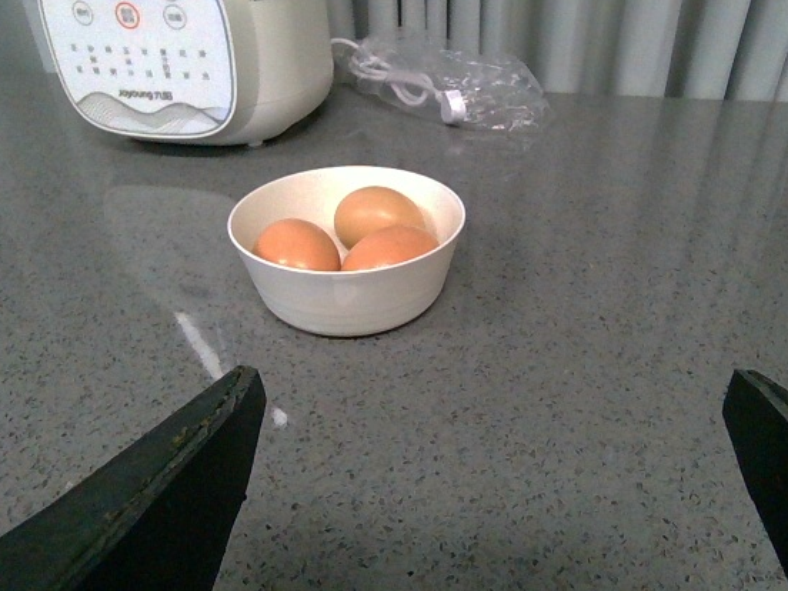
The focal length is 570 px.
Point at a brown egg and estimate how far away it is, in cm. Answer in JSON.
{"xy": [296, 243], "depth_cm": 27.2}
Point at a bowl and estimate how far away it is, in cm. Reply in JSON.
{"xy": [327, 303], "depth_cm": 25.5}
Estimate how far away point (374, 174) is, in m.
0.34
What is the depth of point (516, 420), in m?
0.23
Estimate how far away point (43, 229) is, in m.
0.37
